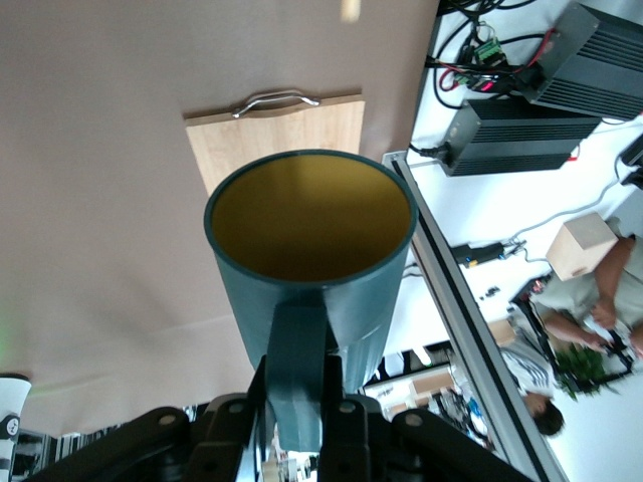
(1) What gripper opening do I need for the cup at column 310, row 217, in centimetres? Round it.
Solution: Somewhere near 7 centimetres.
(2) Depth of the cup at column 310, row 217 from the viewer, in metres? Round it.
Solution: About 0.20 metres from the camera.
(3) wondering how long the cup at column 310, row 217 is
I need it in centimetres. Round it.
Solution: My estimate is 11 centimetres.
